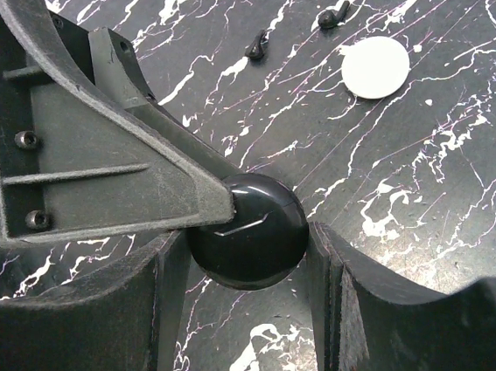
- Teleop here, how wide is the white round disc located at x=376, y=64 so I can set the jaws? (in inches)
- Around 2.0 inches.
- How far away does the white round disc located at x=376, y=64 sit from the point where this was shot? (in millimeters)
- Around 260 millimeters.
